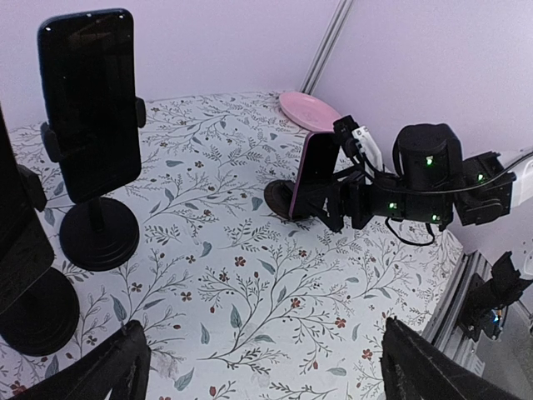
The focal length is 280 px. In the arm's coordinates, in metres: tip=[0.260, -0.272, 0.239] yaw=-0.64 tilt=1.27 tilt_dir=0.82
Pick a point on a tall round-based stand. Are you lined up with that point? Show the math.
Tall round-based stand: pixel (100, 235)
Going straight down, the gripper lands at: (190, 394)
Gap right in the image ≈ -0.145 m
Gap up in the image ≈ 0.164 m
Image right, in the arm's axes = (cos(yaw), sin(yaw)) = (cos(-0.64), sin(-0.64)) = (0.802, -0.597)
Image up, in the arm's axes = (-sin(yaw), cos(yaw)) = (0.597, 0.802)
Move = gap right * image right + gap up * image up = -0.145 * (0.802, -0.597) + 0.164 * (0.597, 0.802) = (-0.018, 0.218) m
Target = tip + move = (0.260, -0.272) + (-0.018, 0.218) = (0.242, -0.054) m
Length of the move = sqrt((-0.018)^2 + 0.218^2) = 0.219 m
Lined up (within 0.02 m)? 0.219 >= 0.02, so no
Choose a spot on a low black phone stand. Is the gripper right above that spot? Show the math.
Low black phone stand: pixel (281, 201)
Going straight down, the gripper lands at: (190, 394)
Gap right in the image ≈ 0.107 m
Gap up in the image ≈ 0.313 m
Image right, in the arm's axes = (cos(yaw), sin(yaw)) = (cos(-0.64), sin(-0.64)) = (0.802, -0.597)
Image up, in the arm's axes = (-sin(yaw), cos(yaw)) = (0.597, 0.802)
Move = gap right * image right + gap up * image up = 0.107 * (0.802, -0.597) + 0.313 * (0.597, 0.802) = (0.273, 0.187) m
Target = tip + move = (0.260, -0.272) + (0.273, 0.187) = (0.533, -0.085) m
Length of the move = sqrt(0.273^2 + 0.187^2) = 0.331 m
Lined up (within 0.02 m)? 0.331 >= 0.02, so no
